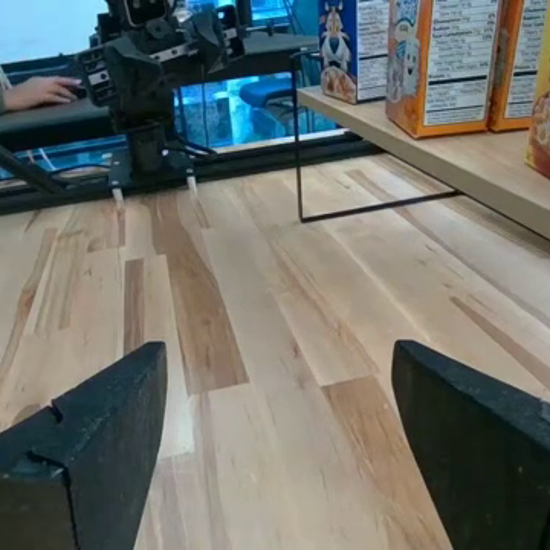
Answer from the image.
What two moves in the plane normal to the approach direction would put the TCP in line with the orange box at (x=440, y=29)? Roughly is fine. Write numbers in words.
Right ten centimetres / up nine centimetres

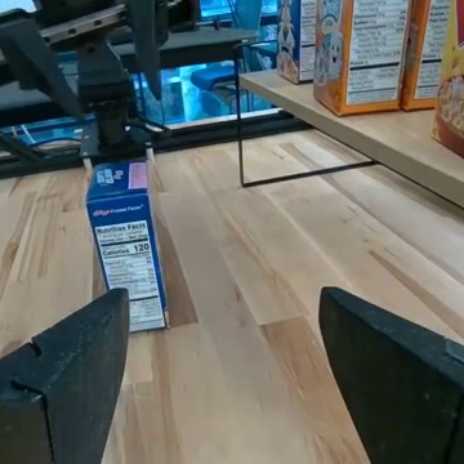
What two moves in the plane normal to the approach direction would put the TCP in line with the blue cereal box at (x=291, y=27)? Roughly is fine. Write numbers in words.
Right nine centimetres / up ten centimetres

